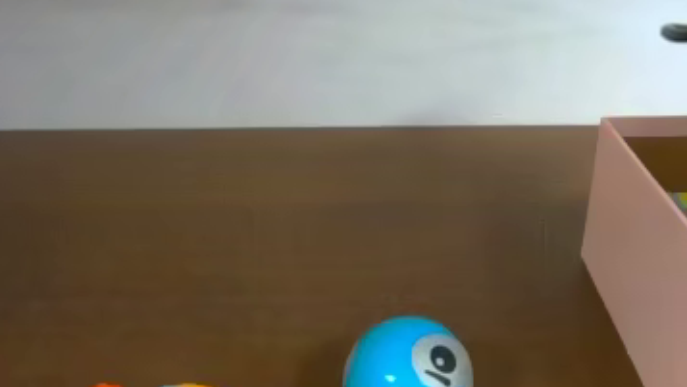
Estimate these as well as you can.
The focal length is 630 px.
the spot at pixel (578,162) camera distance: 53.0 centimetres.
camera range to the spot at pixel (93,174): 56.6 centimetres.
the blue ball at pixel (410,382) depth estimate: 25.6 centimetres.
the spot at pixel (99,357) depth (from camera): 36.4 centimetres.
